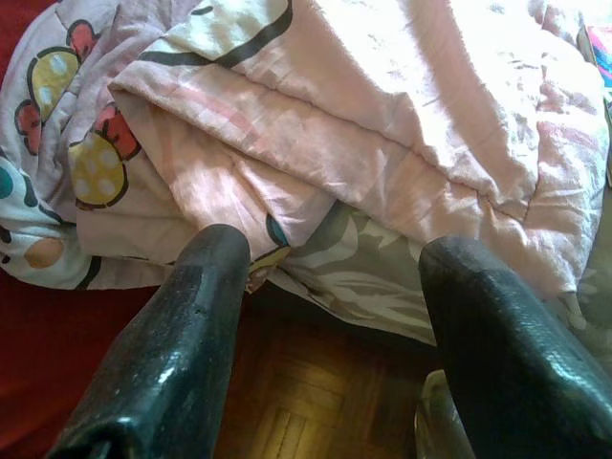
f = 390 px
In the actual world, the spot at <603, 255> is how far from the spot at <33, 158>?
[1] 23 cm
[2] 45 cm
Answer: 2
What's the depth to the spot at <393, 200>?
[1] 28 cm
[2] 14 cm
[3] 7 cm
Answer: 1
Of the spot at <296, 258> and the spot at <365, 440>, which has the smaller depth?
[1] the spot at <296, 258>
[2] the spot at <365, 440>
Answer: 1
Tell me: the spot at <603, 255> or the spot at <33, 158>, which is nearer the camera?
[1] the spot at <33, 158>
[2] the spot at <603, 255>
Answer: 2
